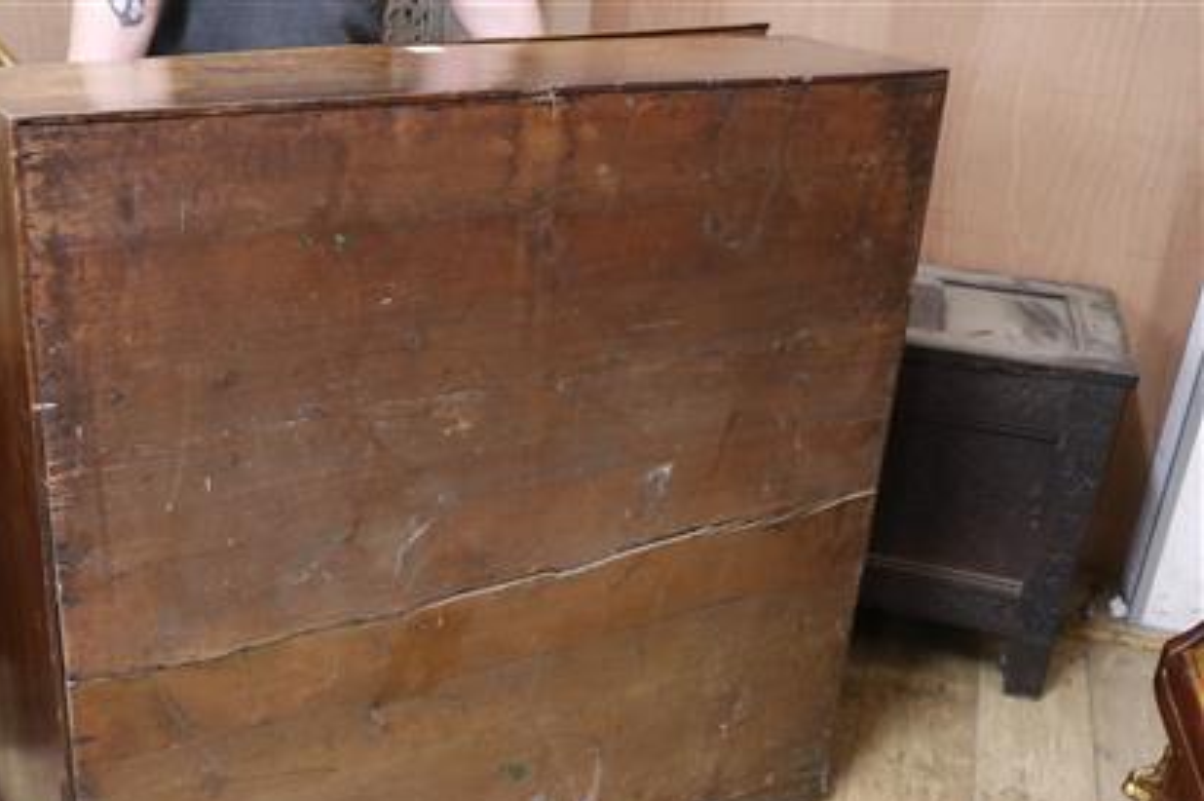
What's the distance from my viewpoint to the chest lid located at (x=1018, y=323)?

~371.3 centimetres

